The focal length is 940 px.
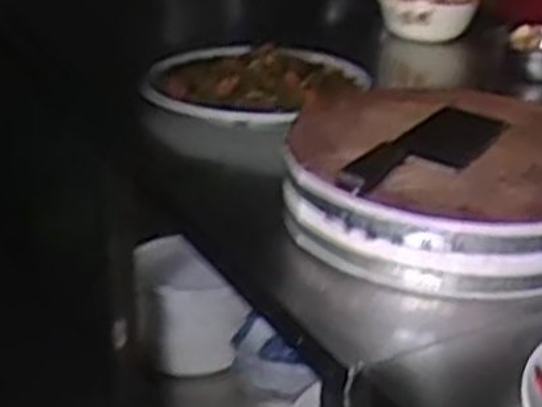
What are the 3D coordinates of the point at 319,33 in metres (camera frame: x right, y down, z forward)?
(0.113, -0.385, 2.215)

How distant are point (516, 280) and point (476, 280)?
4.4 cm

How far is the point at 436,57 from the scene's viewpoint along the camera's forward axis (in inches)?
69.62

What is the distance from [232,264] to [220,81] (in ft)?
1.390

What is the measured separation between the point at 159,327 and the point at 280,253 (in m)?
0.891

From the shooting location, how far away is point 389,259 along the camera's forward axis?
3.292 feet

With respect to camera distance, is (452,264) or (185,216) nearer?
(452,264)

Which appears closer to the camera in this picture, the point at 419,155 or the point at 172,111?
the point at 419,155

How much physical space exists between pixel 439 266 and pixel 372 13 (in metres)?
1.173

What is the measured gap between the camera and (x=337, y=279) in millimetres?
1060

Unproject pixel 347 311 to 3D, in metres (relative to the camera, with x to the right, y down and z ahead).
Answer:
(0.084, 0.120, 1.052)

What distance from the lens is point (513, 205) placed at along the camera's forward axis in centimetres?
98.5

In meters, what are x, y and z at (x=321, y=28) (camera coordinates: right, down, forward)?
(0.118, -0.395, 2.207)

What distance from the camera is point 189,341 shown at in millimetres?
1929

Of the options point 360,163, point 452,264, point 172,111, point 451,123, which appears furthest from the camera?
point 172,111

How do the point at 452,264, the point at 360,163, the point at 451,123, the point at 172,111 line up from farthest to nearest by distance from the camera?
the point at 172,111 > the point at 451,123 > the point at 360,163 > the point at 452,264

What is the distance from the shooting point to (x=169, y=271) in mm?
1833

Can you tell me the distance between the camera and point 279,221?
1.141 m

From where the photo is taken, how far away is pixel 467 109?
1.259 meters

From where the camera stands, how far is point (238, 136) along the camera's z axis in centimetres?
139.1

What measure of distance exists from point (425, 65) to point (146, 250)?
630 millimetres

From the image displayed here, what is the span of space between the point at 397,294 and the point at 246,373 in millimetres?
911
